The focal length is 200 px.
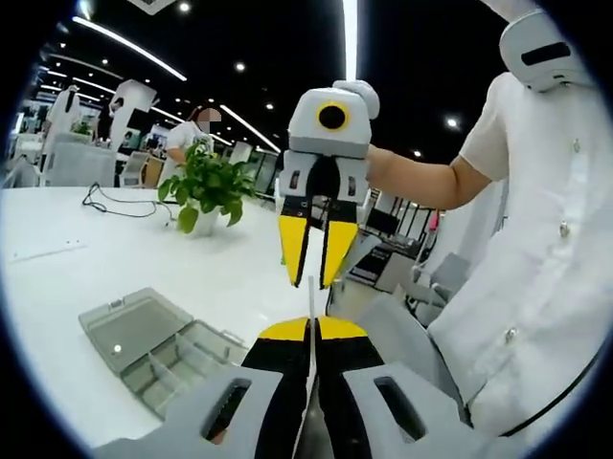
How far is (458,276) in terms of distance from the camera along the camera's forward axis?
170.1 cm

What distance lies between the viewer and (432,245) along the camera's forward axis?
2.618 m

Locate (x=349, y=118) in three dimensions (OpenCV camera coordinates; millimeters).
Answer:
(33, -96, 154)

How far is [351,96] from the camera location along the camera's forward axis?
14.6 centimetres

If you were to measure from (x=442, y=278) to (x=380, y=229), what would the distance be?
1.739 m

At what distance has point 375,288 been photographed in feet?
9.737

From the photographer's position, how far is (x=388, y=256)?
2.911 metres

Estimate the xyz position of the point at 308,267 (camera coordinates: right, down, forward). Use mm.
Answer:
(-8, 151, 784)

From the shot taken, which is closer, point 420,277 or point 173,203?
point 173,203

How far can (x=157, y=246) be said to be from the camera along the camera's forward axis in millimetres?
443

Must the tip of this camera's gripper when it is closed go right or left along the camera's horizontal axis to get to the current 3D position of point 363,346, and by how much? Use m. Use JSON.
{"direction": "right", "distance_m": 0.018}

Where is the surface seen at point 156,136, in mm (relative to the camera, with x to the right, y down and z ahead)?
(-3949, -2368, 3639)

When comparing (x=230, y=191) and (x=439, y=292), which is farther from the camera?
(x=439, y=292)

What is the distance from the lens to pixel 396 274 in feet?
9.330

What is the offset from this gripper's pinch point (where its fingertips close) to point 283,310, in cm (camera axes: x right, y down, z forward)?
(-6.8, 12.9, 31.9)

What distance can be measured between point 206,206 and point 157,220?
0.779ft

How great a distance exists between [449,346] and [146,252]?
620mm

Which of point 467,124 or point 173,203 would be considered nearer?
point 173,203

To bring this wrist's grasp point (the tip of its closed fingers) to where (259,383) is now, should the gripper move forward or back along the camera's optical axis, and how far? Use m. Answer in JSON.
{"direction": "back", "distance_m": 0.066}

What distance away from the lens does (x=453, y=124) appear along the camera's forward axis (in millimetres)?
2326

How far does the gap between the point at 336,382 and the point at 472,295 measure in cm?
19.4

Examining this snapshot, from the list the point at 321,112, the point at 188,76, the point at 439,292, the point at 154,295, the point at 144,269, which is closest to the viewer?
the point at 321,112

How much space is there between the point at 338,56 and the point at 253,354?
3.226 metres

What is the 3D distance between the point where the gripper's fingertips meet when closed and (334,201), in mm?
91

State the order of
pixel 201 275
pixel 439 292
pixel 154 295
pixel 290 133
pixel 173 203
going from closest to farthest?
pixel 290 133 → pixel 154 295 → pixel 201 275 → pixel 173 203 → pixel 439 292

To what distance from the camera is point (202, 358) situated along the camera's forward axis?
8.41 inches

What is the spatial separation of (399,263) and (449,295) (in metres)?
1.195
